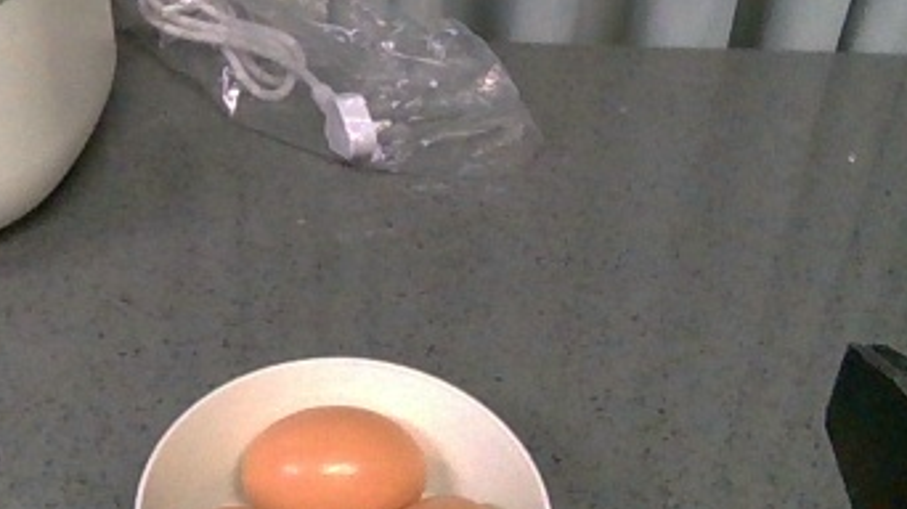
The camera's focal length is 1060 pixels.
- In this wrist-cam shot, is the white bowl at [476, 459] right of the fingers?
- Yes.
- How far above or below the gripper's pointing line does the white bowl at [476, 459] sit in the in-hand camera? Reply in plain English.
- Should be 182 mm down.
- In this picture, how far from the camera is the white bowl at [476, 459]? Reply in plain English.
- Somewhere near 328 mm.
